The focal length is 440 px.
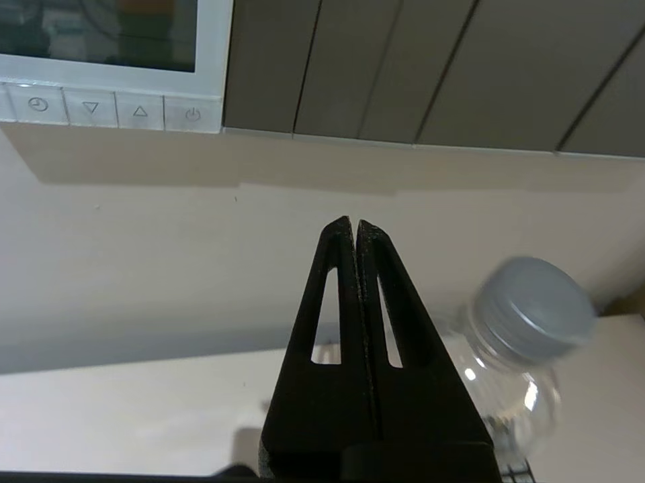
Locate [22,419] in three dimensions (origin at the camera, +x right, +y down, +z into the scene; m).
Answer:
(-0.169, 0.100, 0.240)

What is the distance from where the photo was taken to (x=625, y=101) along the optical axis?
0.701 ft

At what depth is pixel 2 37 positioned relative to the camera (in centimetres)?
12.9

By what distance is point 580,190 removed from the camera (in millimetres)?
284

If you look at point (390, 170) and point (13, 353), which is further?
point (13, 353)

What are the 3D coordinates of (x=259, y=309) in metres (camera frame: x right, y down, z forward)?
(-0.045, 0.048, 0.306)

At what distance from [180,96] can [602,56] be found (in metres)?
0.179

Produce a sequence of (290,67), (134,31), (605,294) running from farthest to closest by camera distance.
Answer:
(605,294) → (290,67) → (134,31)

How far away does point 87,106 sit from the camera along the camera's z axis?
0.493 feet

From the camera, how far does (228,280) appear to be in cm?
27.3

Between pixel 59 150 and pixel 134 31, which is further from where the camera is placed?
pixel 59 150

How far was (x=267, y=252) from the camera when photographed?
0.261 m

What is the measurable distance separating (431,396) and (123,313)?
0.248 meters

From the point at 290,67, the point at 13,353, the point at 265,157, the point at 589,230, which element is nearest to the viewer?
the point at 290,67

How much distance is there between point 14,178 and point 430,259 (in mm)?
244

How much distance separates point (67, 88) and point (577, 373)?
40.1cm

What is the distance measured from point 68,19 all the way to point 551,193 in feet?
0.894

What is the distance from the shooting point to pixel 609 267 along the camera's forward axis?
0.382 m

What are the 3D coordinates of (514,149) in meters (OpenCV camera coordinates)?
(0.097, -0.046, 0.220)

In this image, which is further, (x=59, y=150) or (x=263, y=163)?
(x=263, y=163)

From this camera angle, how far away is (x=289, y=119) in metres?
0.176

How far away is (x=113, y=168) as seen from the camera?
19.2cm

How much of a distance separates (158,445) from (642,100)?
317mm
